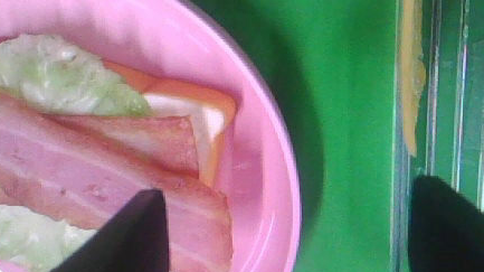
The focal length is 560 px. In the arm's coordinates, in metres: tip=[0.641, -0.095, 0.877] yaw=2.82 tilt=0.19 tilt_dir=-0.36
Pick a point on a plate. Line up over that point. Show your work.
Plate: pixel (113, 11)
Spot straight below the gripper: (330, 44)
Gap right in the image: about -0.096 m
Gap up in the image: about 0.011 m
Image right, in the arm's axes = (cos(yaw), sin(yaw)) = (cos(2.82), sin(2.82)) = (-0.949, 0.316)
Image up, in the arm's axes = (-sin(yaw), cos(yaw)) = (-0.316, -0.949)
Move = gap right * image right + gap up * image up = -0.096 * (-0.949, 0.316) + 0.011 * (-0.316, -0.949) = (0.088, -0.041) m
Goal = tip + move = (0.641, -0.095) + (0.088, -0.041) = (0.729, -0.136) m
Length of the move = sqrt(0.088^2 + (-0.041)^2) = 0.097 m
Lined up before moving (within 0.02 m)? 0.097 >= 0.02, so no
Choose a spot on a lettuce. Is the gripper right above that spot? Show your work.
Lettuce: pixel (44, 69)
Spot straight below the gripper: (330, 44)
Gap right in the image: about -0.123 m
Gap up in the image: about -0.013 m
Image right, in the arm's axes = (cos(yaw), sin(yaw)) = (cos(2.82), sin(2.82)) = (-0.949, 0.316)
Image up, in the arm's axes = (-sin(yaw), cos(yaw)) = (-0.316, -0.949)
Move = gap right * image right + gap up * image up = -0.123 * (-0.949, 0.316) + (-0.013) * (-0.316, -0.949) = (0.121, -0.027) m
Goal = tip + move = (0.641, -0.095) + (0.121, -0.027) = (0.762, -0.122) m
Length of the move = sqrt(0.121^2 + (-0.027)^2) = 0.124 m
Lined up (within 0.02 m)? 0.124 >= 0.02, so no
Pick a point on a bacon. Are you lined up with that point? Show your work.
Bacon: pixel (73, 176)
Spot straight below the gripper: (330, 44)
Gap right in the image: about -0.108 m
Gap up in the image: about -0.056 m
Image right, in the arm's axes = (cos(yaw), sin(yaw)) = (cos(2.82), sin(2.82)) = (-0.949, 0.316)
Image up, in the arm's axes = (-sin(yaw), cos(yaw)) = (-0.316, -0.949)
Move = gap right * image right + gap up * image up = -0.108 * (-0.949, 0.316) + (-0.056) * (-0.316, -0.949) = (0.120, 0.019) m
Goal = tip + move = (0.641, -0.095) + (0.120, 0.019) = (0.761, -0.076) m
Length of the move = sqrt(0.120^2 + 0.019^2) = 0.121 m
Lined up (within 0.02 m)? 0.121 >= 0.02, so no
